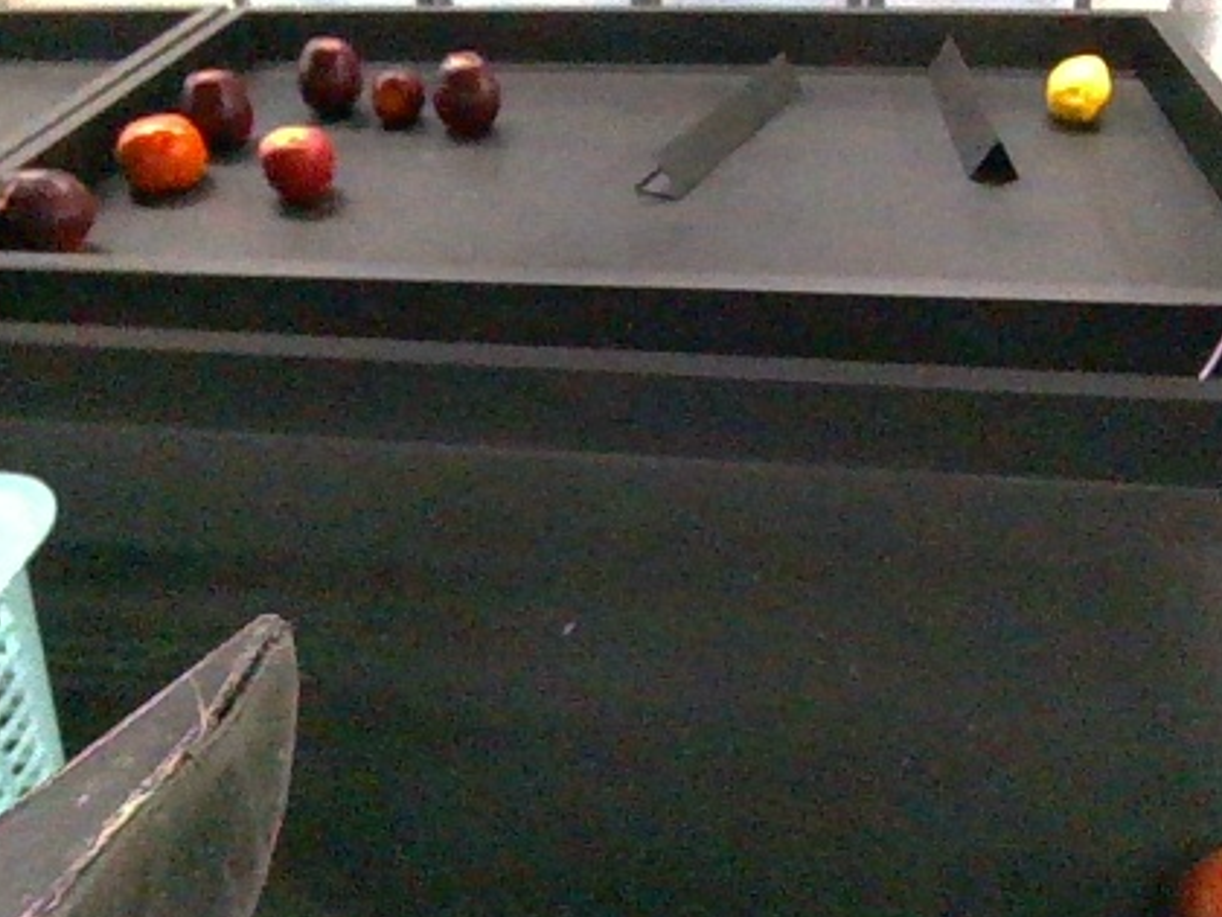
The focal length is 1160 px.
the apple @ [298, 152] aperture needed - 7.1 centimeters
